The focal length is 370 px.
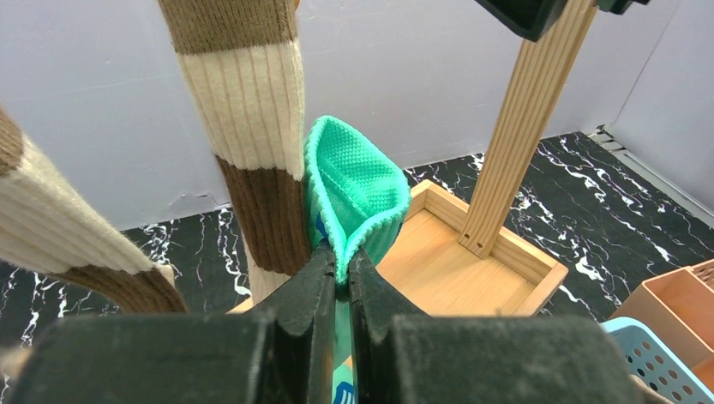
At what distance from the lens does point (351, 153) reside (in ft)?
0.518

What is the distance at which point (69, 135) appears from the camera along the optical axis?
1.557 feet

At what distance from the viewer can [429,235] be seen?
0.568m

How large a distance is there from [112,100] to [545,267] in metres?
0.596

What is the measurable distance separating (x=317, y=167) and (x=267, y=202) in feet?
0.085

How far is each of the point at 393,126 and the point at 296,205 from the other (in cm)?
50.3

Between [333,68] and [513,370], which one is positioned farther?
[333,68]

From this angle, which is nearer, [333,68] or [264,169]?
[264,169]

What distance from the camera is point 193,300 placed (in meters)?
0.493

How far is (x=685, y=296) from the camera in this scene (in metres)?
0.428

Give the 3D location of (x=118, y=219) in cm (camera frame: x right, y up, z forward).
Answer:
(-38.0, -2.7, 57.6)

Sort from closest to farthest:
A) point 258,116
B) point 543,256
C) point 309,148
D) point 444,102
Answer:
1. point 258,116
2. point 309,148
3. point 543,256
4. point 444,102

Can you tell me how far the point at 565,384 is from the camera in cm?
3.0

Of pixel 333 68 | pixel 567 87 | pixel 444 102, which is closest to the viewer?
pixel 333 68

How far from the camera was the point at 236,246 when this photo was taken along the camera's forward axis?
0.561m

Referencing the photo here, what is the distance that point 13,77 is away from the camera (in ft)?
1.367

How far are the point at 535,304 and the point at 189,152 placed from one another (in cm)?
51.0

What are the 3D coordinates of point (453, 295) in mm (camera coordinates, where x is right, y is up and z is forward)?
(127, -124, 494)

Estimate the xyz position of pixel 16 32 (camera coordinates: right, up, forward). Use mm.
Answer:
(-371, 185, 393)

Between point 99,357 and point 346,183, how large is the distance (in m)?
0.132

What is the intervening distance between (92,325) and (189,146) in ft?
1.848

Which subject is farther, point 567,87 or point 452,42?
point 567,87

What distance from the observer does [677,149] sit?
681mm
